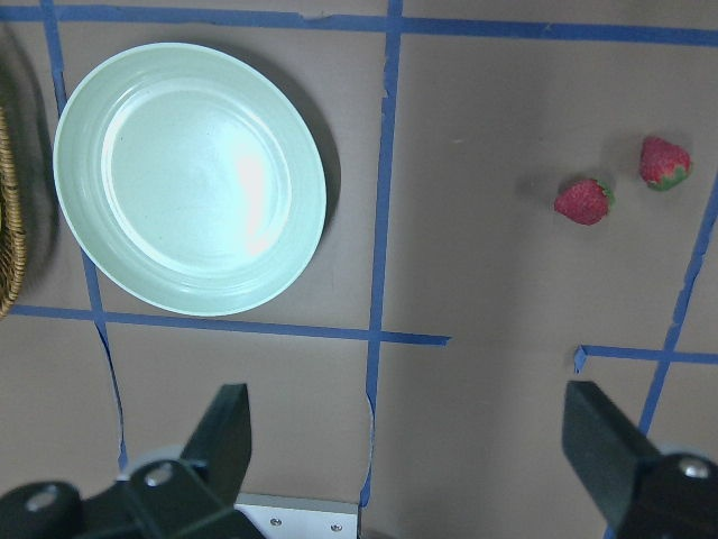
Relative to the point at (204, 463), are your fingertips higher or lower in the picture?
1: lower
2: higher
2
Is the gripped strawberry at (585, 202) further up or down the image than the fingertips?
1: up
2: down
1
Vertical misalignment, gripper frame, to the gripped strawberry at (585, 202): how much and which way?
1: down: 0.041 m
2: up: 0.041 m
2
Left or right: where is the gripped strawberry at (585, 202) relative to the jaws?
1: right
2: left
1
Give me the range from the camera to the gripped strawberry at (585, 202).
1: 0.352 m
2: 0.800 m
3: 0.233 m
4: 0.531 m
1
